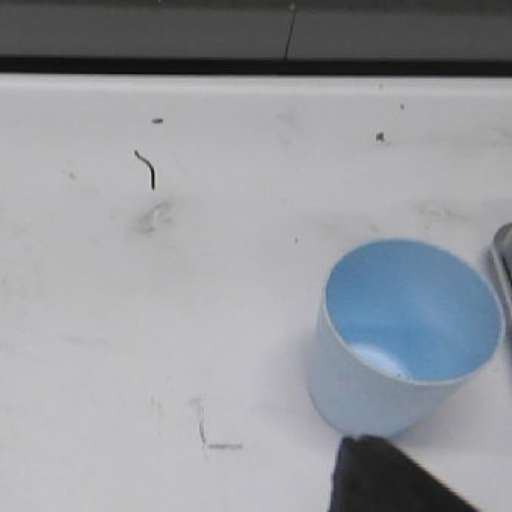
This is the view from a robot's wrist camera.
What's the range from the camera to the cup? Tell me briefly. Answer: I'd say 0.367 m.
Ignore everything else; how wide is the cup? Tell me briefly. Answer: 0.094 m, roughly.
